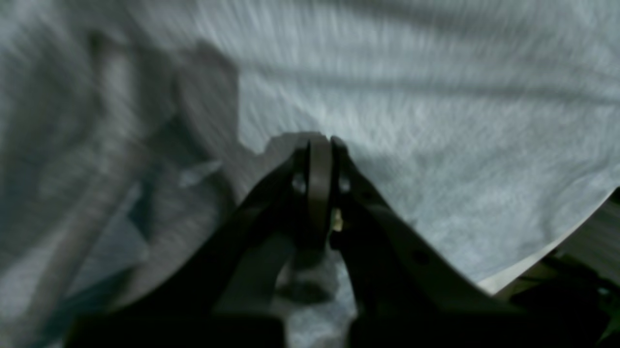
Question: Going by depth from the camera, is the point at column 43, row 113 the nearer one relative to the point at column 82, row 266? (Y/N)
Answer: Y

Question: The point at column 61, row 23 closer than 0.05 m to the lens? (Y/N)
Answer: N

Question: From this vantage point, how far off is the point at column 300, row 30? Answer in metres. Number only.
Answer: 0.108

Question: Tell me the distance from the camera to the point at column 260, row 145. Answer in metres. Number only.
Answer: 0.120

Question: The point at column 406, row 251 — depth? Answer in metres. Number only.
Answer: 0.066

